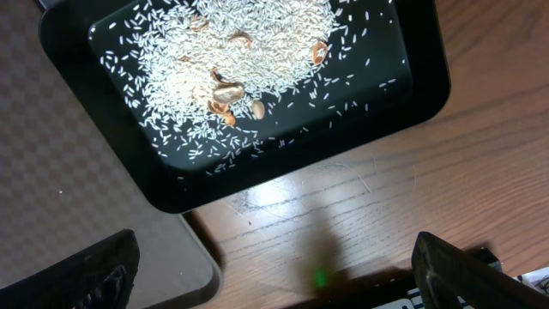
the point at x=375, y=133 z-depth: 24.0 centimetres.
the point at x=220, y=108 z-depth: 25.5 centimetres.
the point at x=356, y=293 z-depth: 35.1 centimetres.
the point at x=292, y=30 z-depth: 23.0 centimetres.
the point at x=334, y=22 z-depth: 22.9 centimetres.
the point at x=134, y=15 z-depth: 23.1 centimetres.
